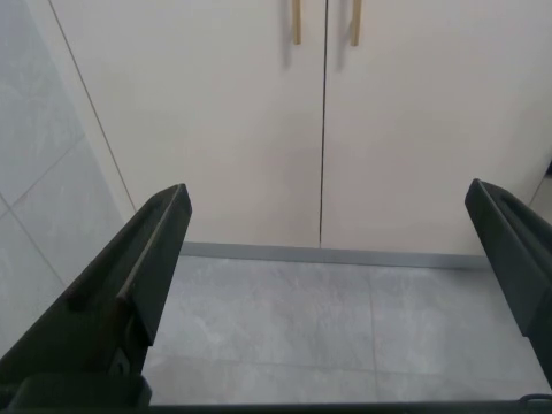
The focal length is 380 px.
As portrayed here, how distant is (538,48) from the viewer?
51.3 centimetres

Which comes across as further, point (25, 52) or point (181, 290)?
point (181, 290)

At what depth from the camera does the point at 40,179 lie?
0.624 m

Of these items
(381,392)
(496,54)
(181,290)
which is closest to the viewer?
(496,54)

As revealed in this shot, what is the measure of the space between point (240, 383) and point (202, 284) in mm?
278

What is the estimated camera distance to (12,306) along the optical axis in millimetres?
582

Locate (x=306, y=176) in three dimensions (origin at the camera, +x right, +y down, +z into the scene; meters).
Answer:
(0.061, -0.059, 0.732)

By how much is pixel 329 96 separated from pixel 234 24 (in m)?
0.180

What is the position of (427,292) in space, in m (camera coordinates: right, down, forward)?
(0.369, 0.208, 0.885)

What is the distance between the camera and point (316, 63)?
578mm

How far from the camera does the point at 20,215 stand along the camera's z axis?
1.927ft

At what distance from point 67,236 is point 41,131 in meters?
0.188

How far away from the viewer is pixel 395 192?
0.731m

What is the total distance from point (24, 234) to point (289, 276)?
574mm

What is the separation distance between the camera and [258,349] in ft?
2.709

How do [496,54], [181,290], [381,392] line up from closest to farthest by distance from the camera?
[496,54], [381,392], [181,290]

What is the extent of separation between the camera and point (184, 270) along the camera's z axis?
0.998 metres

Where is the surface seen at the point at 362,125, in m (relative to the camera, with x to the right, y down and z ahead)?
(0.151, -0.140, 0.640)

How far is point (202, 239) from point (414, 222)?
1.576 feet

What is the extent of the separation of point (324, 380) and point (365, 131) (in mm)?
504

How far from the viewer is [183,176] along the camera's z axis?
0.767m

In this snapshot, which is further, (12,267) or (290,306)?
(290,306)
